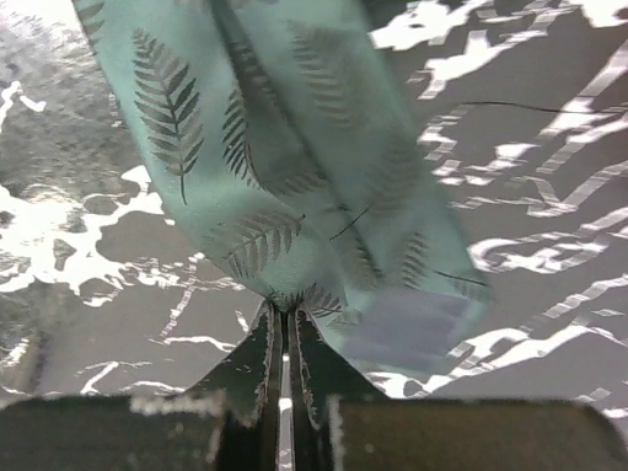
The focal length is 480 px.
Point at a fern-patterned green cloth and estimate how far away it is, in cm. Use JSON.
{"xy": [267, 113], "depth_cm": 14.9}
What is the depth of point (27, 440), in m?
0.032
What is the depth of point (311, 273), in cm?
13.7
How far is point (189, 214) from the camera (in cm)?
13.4
